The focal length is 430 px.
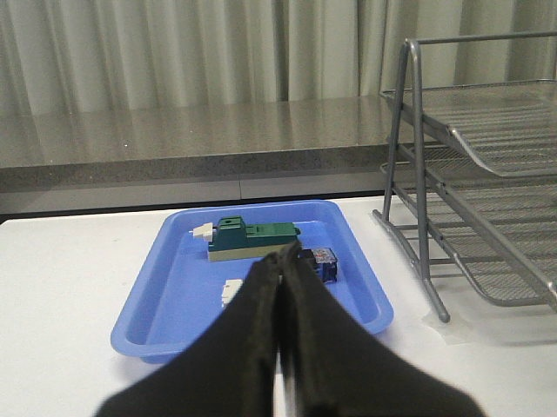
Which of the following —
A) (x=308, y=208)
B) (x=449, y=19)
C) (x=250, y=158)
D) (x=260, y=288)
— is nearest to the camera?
(x=260, y=288)

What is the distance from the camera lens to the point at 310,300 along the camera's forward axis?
91 millimetres

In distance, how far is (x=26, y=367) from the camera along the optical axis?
0.404 metres

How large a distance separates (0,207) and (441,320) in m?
0.732

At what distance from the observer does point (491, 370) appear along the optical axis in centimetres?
36.4

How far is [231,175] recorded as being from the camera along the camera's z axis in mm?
744

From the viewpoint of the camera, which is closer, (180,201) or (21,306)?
(21,306)

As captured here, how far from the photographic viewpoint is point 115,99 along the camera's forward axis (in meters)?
1.296

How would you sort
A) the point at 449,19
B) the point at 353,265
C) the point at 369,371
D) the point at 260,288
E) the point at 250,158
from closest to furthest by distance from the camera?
the point at 369,371
the point at 260,288
the point at 353,265
the point at 250,158
the point at 449,19

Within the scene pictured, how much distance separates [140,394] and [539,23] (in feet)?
4.813

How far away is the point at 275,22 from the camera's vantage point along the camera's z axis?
1.195 m

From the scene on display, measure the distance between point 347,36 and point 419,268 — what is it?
2.909ft

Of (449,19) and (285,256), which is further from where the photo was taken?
(449,19)

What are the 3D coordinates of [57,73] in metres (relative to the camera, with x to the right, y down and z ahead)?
(-0.639, -0.334, 1.239)

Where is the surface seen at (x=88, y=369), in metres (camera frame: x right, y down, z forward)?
(-0.176, 0.166, 0.396)

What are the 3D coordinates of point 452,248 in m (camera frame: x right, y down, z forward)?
(0.168, 0.058, 0.416)

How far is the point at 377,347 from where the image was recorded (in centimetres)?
7.2

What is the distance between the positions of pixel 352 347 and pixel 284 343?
0.111ft

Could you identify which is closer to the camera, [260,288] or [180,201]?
[260,288]

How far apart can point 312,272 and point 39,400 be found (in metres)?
0.370

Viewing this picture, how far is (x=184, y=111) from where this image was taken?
1185 mm

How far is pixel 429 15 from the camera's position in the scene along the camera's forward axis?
1.234 metres

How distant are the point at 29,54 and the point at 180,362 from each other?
53.44 inches
